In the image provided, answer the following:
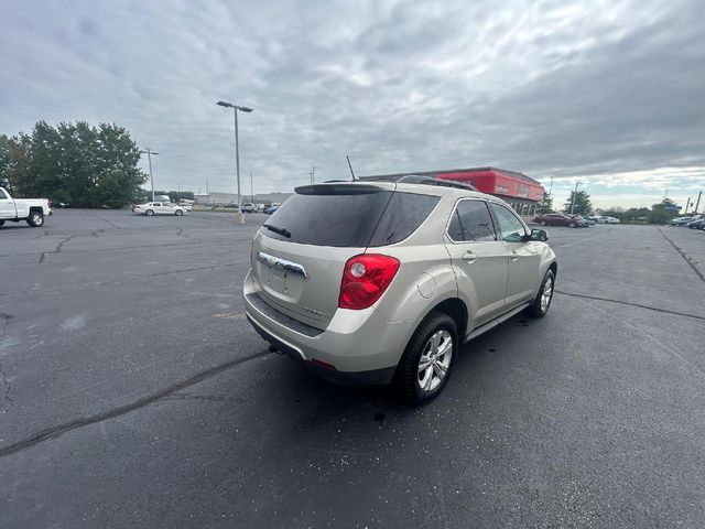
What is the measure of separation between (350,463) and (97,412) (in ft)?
6.72

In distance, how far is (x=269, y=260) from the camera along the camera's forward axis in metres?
2.81

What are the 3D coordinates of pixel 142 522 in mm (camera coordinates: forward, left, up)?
(1701, 1108, -1363)

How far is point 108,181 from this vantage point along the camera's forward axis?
149ft

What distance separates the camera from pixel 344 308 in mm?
2266

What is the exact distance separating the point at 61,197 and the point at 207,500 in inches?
2408

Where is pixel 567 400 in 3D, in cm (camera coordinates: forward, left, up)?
(287, -192, -121)

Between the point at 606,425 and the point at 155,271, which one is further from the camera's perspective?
the point at 155,271

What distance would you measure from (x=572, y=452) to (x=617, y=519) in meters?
0.51

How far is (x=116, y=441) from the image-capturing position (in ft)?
7.41

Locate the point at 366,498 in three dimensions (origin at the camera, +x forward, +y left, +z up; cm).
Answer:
(188, -8, -137)

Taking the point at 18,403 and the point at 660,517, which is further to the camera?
the point at 18,403

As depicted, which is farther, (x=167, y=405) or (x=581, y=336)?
(x=581, y=336)

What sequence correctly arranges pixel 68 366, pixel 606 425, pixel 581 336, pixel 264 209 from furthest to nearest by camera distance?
pixel 264 209, pixel 581 336, pixel 68 366, pixel 606 425

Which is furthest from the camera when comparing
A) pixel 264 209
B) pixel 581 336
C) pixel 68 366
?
pixel 264 209

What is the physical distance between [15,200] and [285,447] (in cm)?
2158

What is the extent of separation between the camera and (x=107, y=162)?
46781mm

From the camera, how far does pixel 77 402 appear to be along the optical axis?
2656mm

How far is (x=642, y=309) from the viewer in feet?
18.2

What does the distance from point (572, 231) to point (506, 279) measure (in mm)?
33050

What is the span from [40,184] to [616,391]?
65.7 meters

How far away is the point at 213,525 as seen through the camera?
1.70 metres

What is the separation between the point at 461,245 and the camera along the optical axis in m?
2.93
